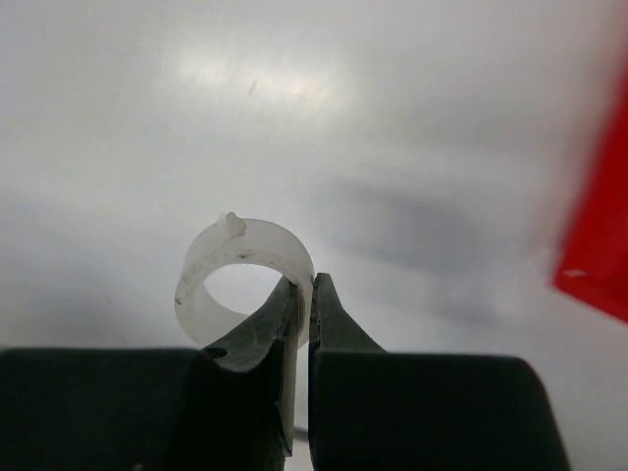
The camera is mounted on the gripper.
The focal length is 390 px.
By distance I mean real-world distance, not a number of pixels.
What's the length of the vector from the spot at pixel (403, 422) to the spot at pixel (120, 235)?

0.328 m.

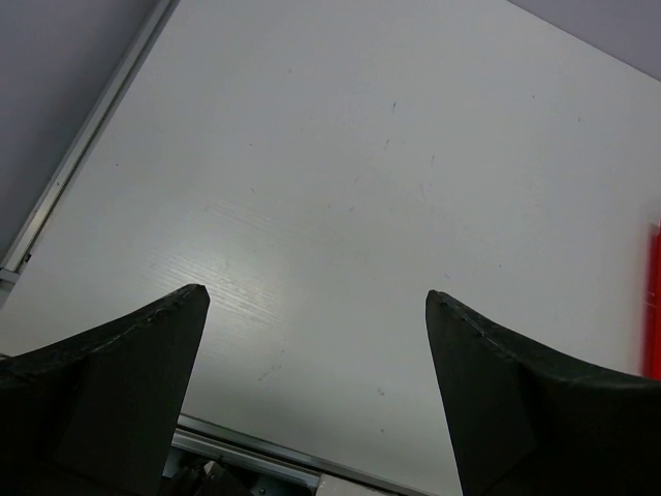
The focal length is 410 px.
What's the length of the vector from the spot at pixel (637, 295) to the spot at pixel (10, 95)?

0.766 m.

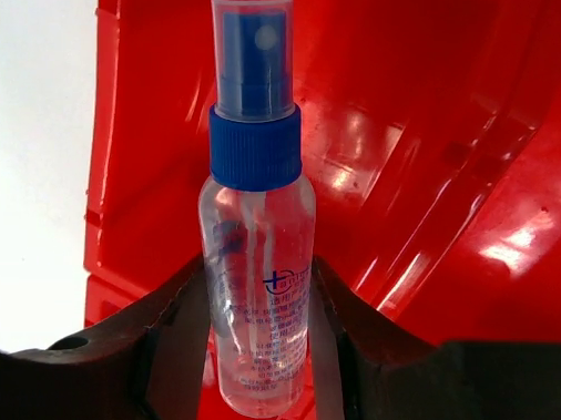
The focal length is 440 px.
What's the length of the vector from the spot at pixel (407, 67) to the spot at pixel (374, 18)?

0.025 m.

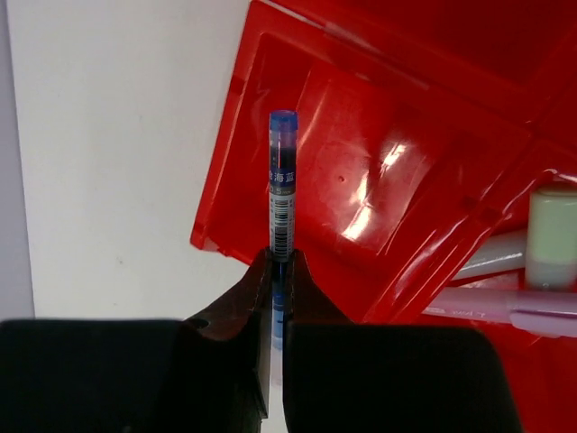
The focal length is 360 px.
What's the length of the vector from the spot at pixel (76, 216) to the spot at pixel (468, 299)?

0.399 m.

